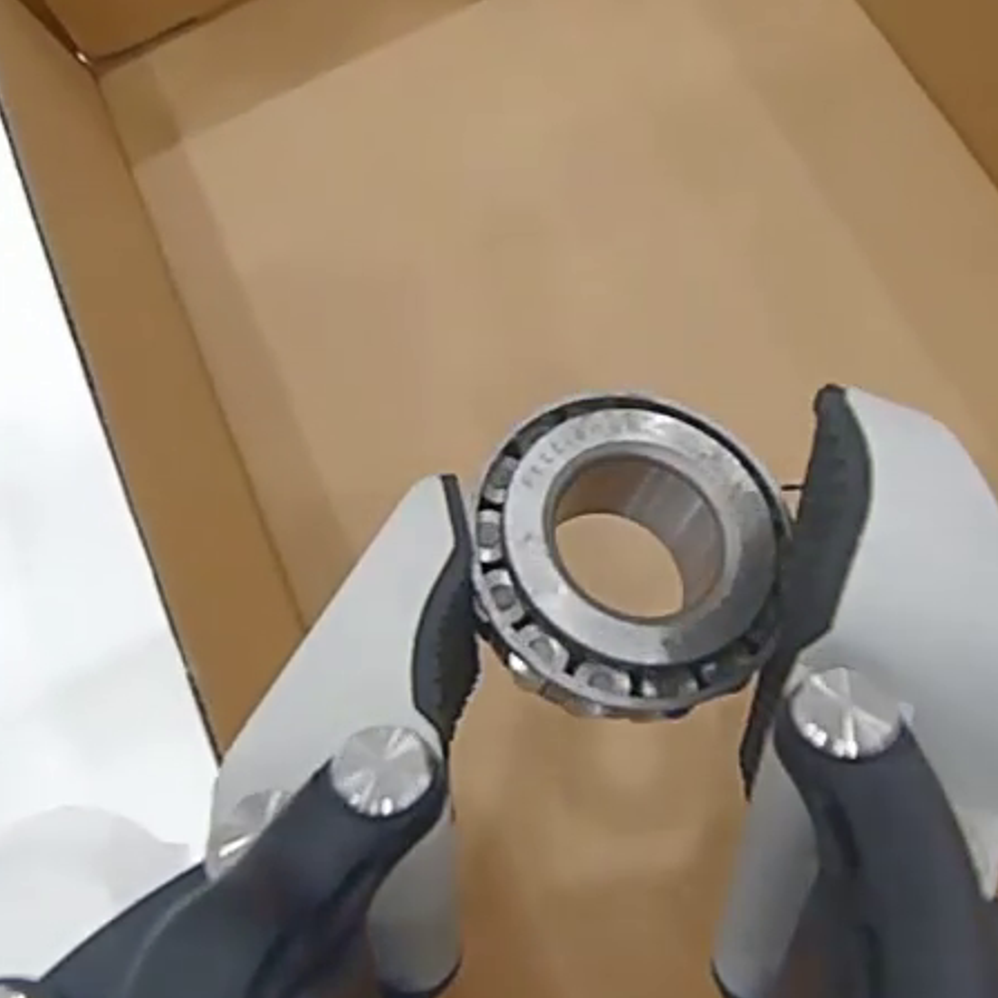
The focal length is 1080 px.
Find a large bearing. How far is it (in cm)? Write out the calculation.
Pixel: (657, 465)
Edge pixels: (629, 396), (629, 715)
Size in the image = 715 − 396 = 319 px
Actual size ≈ 3.6 cm
Depth = focal length × actual size ÷ size in the image = 1080 × 3.6 ÷ 319 = 12.2 cm
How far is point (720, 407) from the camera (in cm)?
25.3
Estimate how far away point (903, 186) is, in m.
0.27
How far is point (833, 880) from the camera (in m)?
0.08
